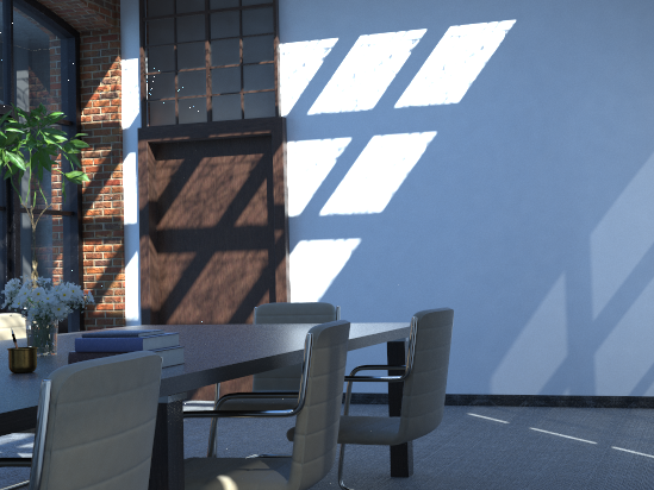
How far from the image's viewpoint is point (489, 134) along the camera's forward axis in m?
8.43

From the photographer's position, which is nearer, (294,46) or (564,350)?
(564,350)

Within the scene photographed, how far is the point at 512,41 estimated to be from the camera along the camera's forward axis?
8378mm

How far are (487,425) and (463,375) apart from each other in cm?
112

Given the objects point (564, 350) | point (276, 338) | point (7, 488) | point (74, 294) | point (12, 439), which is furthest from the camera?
point (564, 350)

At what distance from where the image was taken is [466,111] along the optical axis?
8.50m

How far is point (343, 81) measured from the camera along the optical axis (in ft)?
29.1

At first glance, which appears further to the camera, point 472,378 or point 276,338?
point 472,378

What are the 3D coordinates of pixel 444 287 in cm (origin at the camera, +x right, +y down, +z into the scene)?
(96, 34, 853)

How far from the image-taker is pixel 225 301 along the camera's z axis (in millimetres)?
9273

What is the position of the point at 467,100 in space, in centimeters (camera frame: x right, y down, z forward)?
(114, -117, 849)

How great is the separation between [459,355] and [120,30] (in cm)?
424

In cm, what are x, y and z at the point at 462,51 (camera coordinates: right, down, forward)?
(110, -157, 851)

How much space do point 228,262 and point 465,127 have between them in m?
2.39

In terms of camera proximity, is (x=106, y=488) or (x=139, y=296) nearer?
(x=106, y=488)

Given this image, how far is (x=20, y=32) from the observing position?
9.01 metres

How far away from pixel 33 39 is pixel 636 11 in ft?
16.6

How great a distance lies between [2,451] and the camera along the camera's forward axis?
6.88 metres

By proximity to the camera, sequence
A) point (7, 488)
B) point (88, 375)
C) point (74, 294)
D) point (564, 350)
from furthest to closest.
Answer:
point (564, 350), point (7, 488), point (74, 294), point (88, 375)

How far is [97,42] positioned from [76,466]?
7.91m

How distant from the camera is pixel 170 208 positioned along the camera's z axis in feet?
31.1

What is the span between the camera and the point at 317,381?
3559 mm

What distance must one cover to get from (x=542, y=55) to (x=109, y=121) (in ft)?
12.8
